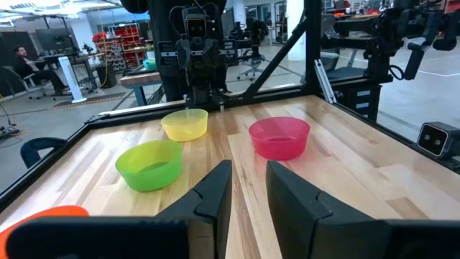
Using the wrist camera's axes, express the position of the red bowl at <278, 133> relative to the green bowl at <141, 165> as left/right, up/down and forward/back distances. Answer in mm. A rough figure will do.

right 283 mm, up 64 mm, forward 57 mm

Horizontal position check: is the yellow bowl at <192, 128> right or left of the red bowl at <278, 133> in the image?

left

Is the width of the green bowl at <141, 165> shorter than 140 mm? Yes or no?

yes

